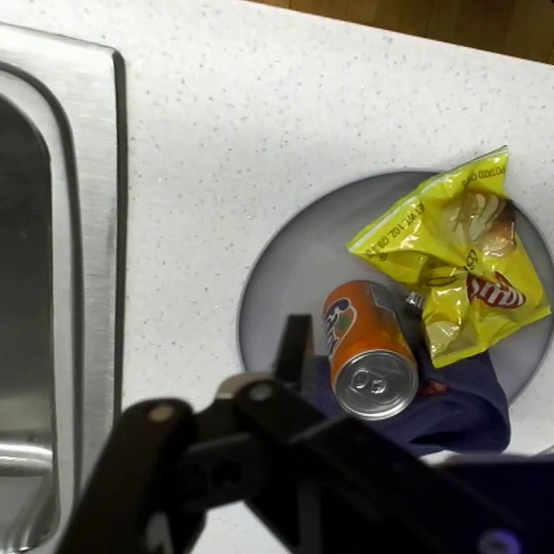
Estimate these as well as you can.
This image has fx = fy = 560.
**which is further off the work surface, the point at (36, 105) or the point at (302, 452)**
the point at (302, 452)

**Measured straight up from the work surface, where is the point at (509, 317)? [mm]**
39 mm

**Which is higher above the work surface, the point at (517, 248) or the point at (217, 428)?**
the point at (217, 428)

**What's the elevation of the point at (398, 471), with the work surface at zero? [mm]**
339 mm

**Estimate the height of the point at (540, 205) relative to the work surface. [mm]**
0 mm

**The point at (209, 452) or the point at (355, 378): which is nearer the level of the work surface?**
the point at (355, 378)

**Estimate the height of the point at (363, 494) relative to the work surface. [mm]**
341 mm

